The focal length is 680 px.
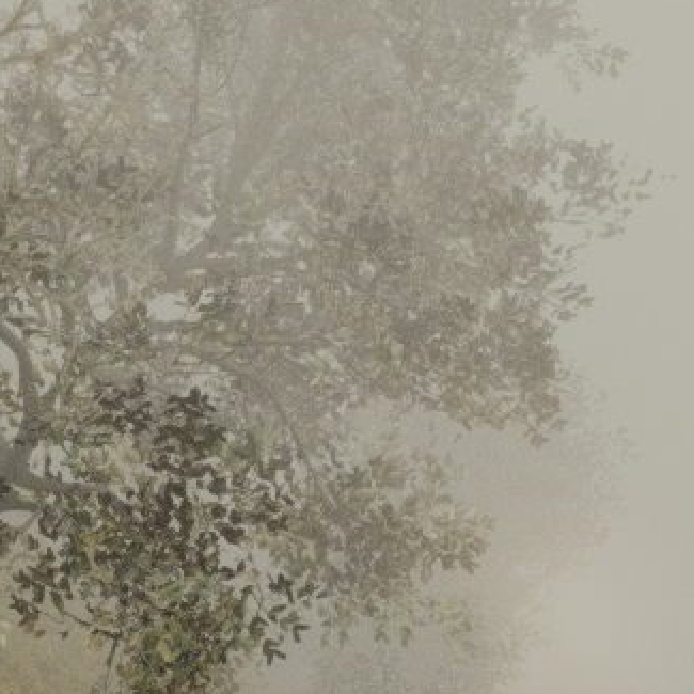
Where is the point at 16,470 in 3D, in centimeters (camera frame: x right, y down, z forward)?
(-534, 203, 1056)

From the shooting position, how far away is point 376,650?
24.8 meters

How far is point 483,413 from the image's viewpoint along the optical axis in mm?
10405

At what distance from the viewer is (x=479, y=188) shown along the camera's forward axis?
11703mm

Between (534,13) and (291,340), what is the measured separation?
670cm

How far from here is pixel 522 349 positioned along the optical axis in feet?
35.3

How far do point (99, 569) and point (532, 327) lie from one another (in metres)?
6.26

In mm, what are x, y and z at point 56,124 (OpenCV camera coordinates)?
(-4039, -3031, 9459)

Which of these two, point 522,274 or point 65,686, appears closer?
point 522,274

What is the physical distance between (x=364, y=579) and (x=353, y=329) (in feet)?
14.7

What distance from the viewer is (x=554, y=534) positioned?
27063 mm

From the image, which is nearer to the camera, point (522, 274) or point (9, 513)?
point (522, 274)

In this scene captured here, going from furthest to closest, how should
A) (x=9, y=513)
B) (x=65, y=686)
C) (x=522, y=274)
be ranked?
(x=9, y=513) > (x=65, y=686) > (x=522, y=274)

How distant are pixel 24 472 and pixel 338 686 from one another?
16.6 m

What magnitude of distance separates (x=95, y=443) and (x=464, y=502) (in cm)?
2273

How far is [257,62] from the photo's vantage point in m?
15.2

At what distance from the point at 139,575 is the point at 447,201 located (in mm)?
7350

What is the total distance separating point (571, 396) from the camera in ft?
89.5

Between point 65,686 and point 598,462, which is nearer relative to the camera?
point 65,686

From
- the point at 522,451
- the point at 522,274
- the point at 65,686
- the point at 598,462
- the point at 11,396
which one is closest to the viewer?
the point at 11,396

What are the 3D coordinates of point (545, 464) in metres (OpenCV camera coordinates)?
(7.14, 4.38, 25.07)

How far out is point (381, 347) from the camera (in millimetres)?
9653

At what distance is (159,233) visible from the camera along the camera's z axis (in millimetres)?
16322
